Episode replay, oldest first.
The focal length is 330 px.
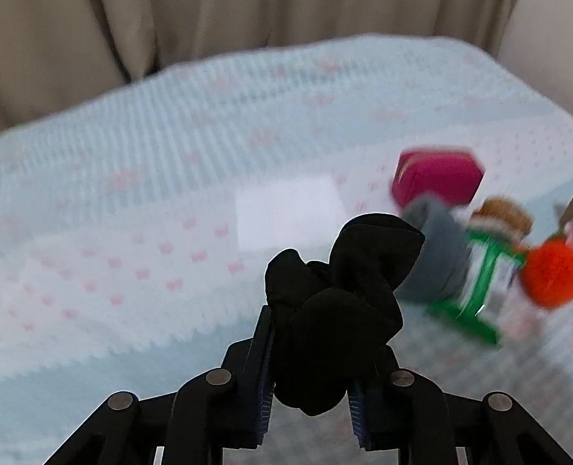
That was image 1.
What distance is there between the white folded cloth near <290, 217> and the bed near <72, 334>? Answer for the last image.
Around 25.6 centimetres.
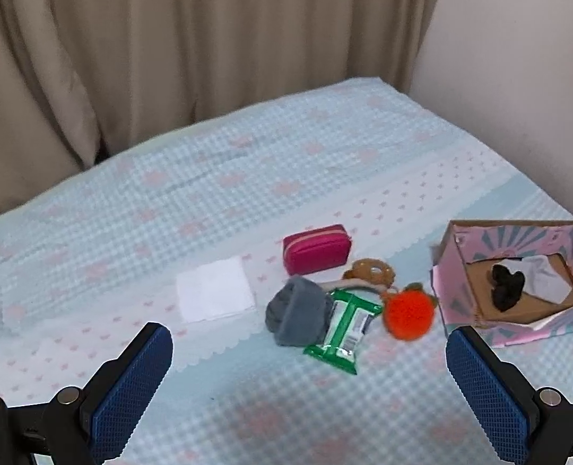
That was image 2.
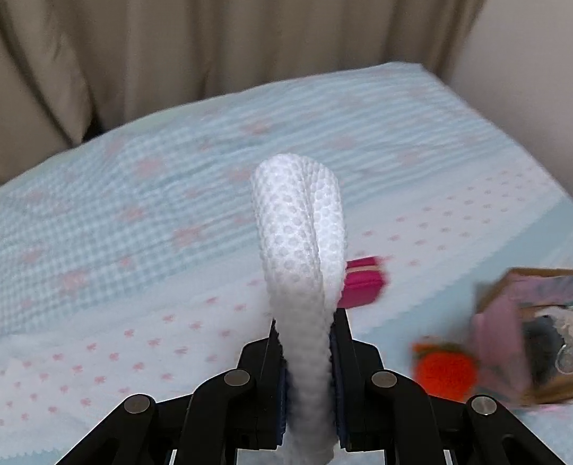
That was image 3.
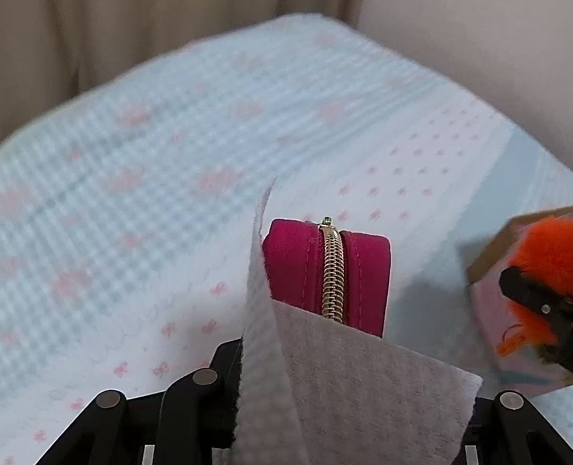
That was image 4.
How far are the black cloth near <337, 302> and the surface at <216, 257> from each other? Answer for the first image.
Around 24.9 centimetres.
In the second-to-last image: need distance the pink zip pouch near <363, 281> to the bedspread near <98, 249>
Around 38.9 centimetres.
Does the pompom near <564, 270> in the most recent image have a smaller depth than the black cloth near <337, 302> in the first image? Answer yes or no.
No.
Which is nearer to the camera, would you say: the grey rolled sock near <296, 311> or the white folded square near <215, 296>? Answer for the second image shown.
The grey rolled sock.
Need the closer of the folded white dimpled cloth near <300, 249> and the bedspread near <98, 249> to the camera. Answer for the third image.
The folded white dimpled cloth.
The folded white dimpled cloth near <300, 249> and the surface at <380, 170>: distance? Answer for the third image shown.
Around 50.0 centimetres.
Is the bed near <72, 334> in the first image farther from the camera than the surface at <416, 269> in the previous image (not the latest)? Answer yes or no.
No.
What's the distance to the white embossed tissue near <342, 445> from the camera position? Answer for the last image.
Around 5.7 centimetres.
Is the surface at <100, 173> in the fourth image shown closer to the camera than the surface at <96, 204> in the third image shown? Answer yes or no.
Yes.
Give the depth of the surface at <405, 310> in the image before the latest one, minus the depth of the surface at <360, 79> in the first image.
-14.8 centimetres.
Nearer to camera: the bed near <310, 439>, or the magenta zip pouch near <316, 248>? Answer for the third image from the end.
The bed.
